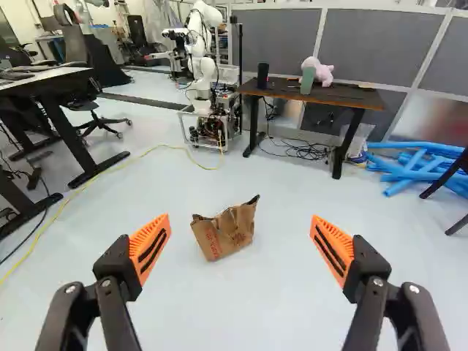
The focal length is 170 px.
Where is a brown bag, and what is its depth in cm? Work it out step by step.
Pixel: (221, 235)
Endpoints: (196, 239), (253, 222)
Apparent size = √((253 - 196)² + (239 - 222)²) = 59 px
Actual size ≈ 31.8 cm
Distance from the camera = focal length · actual size / apparent size = 170 · 31.8 / 59 = 91.6 cm
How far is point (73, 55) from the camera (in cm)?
133.1
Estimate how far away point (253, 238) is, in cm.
108.2
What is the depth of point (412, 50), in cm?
130.6
